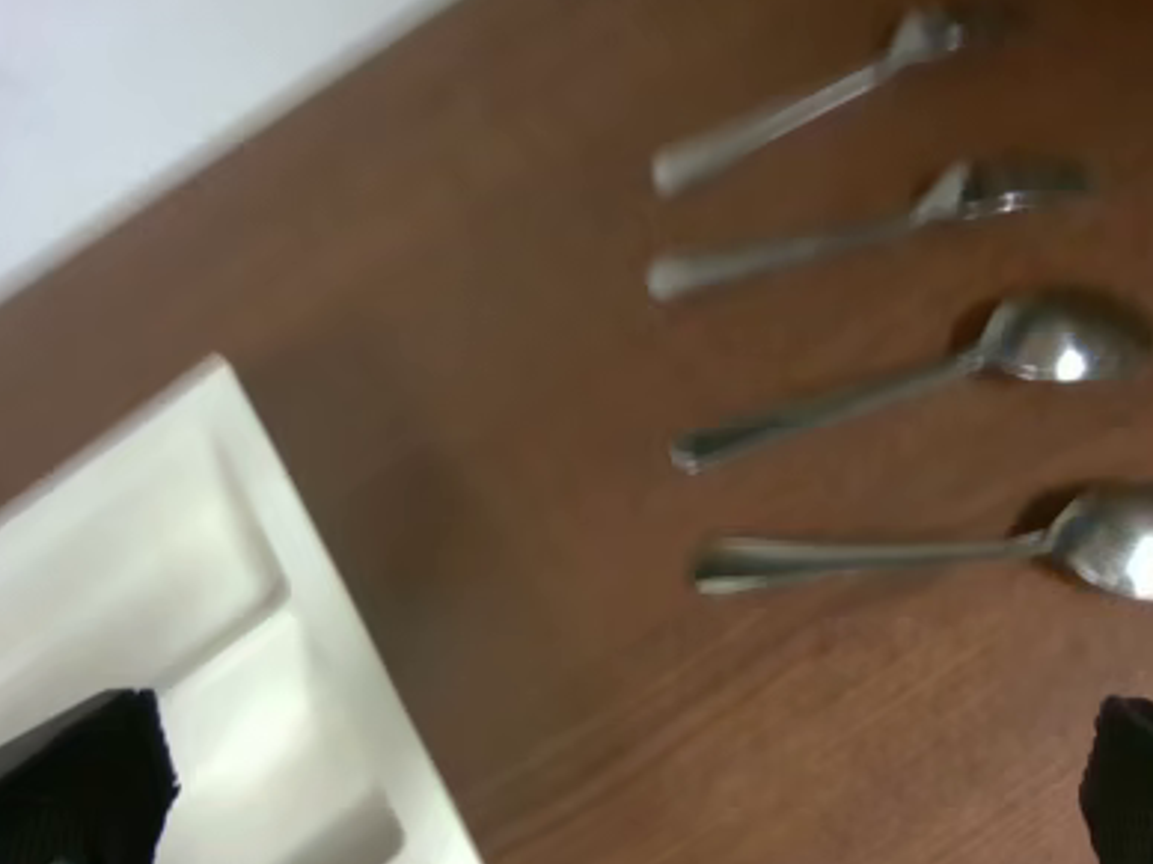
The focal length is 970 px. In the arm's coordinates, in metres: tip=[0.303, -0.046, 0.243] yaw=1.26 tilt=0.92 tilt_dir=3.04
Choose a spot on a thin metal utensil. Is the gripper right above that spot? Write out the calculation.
Thin metal utensil: at (1002, 185)
Going straight down, the gripper lands at: (816, 832)
Gap right in the picture ~ 0.095 m
Gap up in the picture ~ 0.240 m
Picture right, in the arm's axes = (cos(yaw), sin(yaw)) = (cos(1.26), sin(1.26)) = (0.306, 0.952)
Picture up, in the arm's axes = (-sin(yaw), cos(yaw)) = (-0.952, 0.306)
Move = gap right * picture right + gap up * picture up = 0.095 * (0.306, 0.952) + 0.240 * (-0.952, 0.306) = (-0.199, 0.164) m
New position = tip + move = (0.303, -0.046) + (-0.199, 0.164) = (0.104, 0.118) m
Length of the move = sqrt((-0.199)**2 + 0.164**2) = 0.258 m
Lined up (within 0.02 m)? 0.258 >= 0.02, so no
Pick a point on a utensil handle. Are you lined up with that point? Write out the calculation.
Utensil handle: at (747, 565)
Going straight down, the gripper lands at: (816, 832)
Gap right in the picture ~ -0.018 m
Gap up in the picture ~ 0.090 m
Picture right, in the arm's axes = (cos(yaw), sin(yaw)) = (cos(1.26), sin(1.26)) = (0.306, 0.952)
Picture up, in the arm's axes = (-sin(yaw), cos(yaw)) = (-0.952, 0.306)
Move = gap right * picture right + gap up * picture up = -0.018 * (0.306, 0.952) + 0.090 * (-0.952, 0.306) = (-0.091, 0.010) m
New position = tip + move = (0.303, -0.046) + (-0.091, 0.010) = (0.212, -0.036) m
Length of the move = sqrt((-0.091)**2 + 0.010**2) = 0.092 m
Lined up (within 0.02 m)? 0.092 >= 0.02, so no
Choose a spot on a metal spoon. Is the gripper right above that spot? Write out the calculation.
Metal spoon: at (1071, 334)
Going straight down, the gripper lands at: (816, 832)
Gap right in the picture ~ 0.107 m
Gap up in the picture ~ 0.169 m
Picture right, in the arm's axes = (cos(yaw), sin(yaw)) = (cos(1.26), sin(1.26)) = (0.306, 0.952)
Picture up, in the arm's axes = (-sin(yaw), cos(yaw)) = (-0.952, 0.306)
Move = gap right * picture right + gap up * picture up = 0.107 * (0.306, 0.952) + 0.169 * (-0.952, 0.306) = (-0.128, 0.154) m
New position = tip + move = (0.303, -0.046) + (-0.128, 0.154) = (0.175, 0.108) m
Length of the move = sqrt((-0.128)**2 + 0.154**2) = 0.200 m
Lined up (within 0.02 m)? 0.200 >= 0.02, so no
